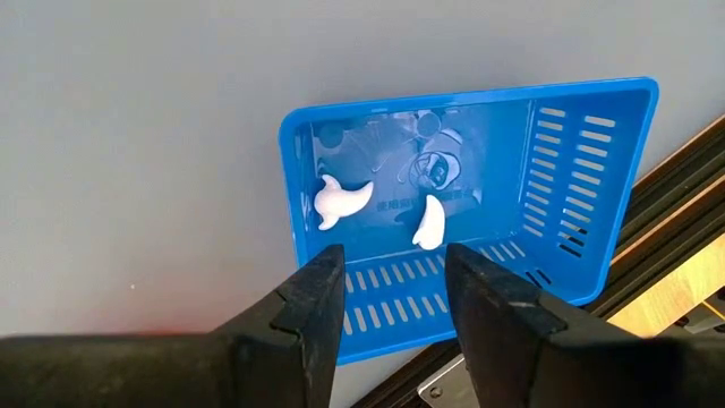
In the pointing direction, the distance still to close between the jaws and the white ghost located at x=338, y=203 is 3in.
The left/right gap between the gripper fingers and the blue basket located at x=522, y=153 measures 3in to the right.
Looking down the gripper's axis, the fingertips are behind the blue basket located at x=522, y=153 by 4in.
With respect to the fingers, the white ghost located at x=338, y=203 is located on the left.
